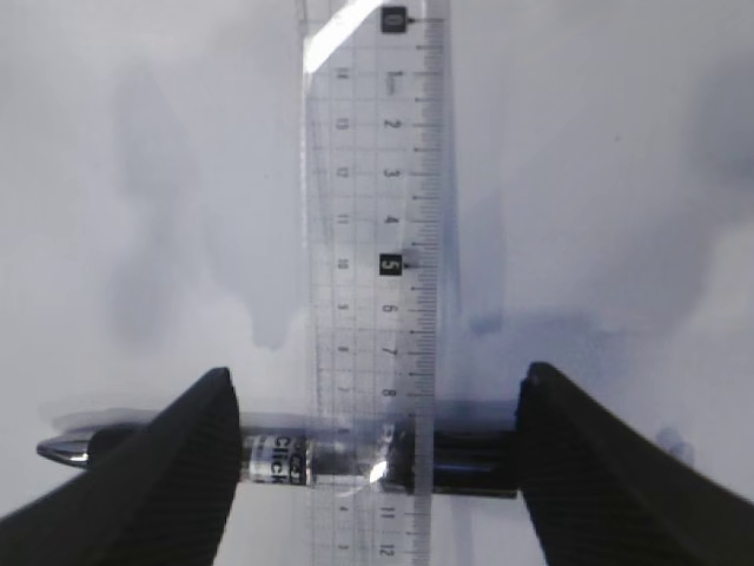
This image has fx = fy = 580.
Right now, the pen located at (283, 454) is 40 mm from the gripper tips.
